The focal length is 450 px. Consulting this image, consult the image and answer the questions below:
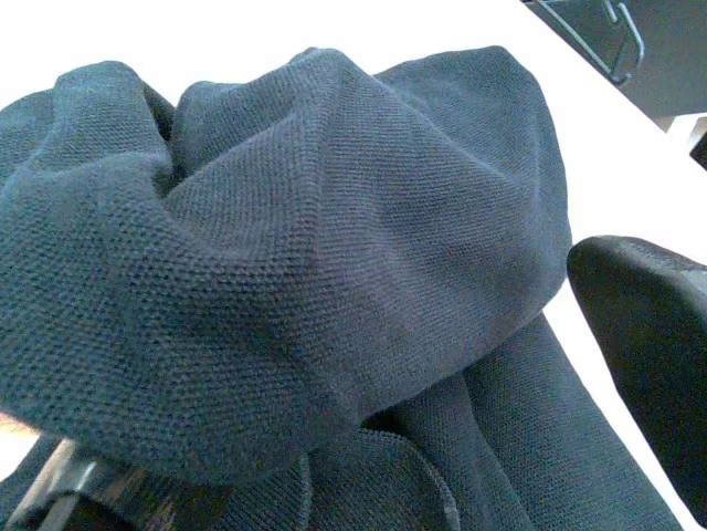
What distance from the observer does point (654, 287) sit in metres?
0.07

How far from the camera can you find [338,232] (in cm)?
6.1

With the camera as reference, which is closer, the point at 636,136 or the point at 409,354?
the point at 409,354

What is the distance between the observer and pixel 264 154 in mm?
61

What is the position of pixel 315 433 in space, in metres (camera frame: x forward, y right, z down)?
(0.061, -0.005, 0.023)

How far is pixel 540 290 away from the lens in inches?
3.92

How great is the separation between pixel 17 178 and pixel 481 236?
75 millimetres

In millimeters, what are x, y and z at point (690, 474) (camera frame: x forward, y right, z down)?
(71, 54, 34)

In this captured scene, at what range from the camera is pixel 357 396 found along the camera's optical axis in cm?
6.5

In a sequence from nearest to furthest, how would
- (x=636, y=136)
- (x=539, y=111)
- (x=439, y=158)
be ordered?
(x=439, y=158) → (x=539, y=111) → (x=636, y=136)

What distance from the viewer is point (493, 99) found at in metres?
0.12

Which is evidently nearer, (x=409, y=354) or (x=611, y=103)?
(x=409, y=354)

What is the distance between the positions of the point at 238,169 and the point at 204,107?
2.6 cm

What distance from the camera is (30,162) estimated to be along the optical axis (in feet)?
0.22

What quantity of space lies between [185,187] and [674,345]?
77 millimetres

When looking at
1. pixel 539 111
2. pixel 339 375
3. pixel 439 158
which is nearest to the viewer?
pixel 339 375

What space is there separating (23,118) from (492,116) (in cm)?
10.1

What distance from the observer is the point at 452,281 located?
8.3 centimetres

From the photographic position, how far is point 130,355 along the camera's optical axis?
4.9 cm

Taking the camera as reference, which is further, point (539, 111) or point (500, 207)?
point (539, 111)

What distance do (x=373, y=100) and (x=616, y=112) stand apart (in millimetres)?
238

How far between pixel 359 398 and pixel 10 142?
72 millimetres

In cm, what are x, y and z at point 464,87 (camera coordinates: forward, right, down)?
(12.3, 3.0, -4.8)
